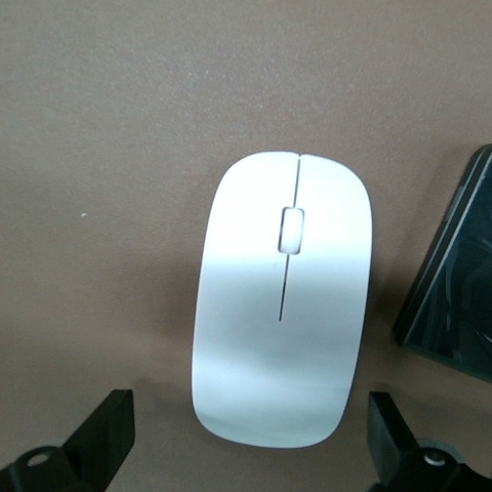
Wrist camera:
Question: How close are the fingertips to the mouse at column 284, row 279, distance-wise?
Options: 0.063 m | 0.133 m | 0.280 m | 0.030 m
Answer: 0.063 m

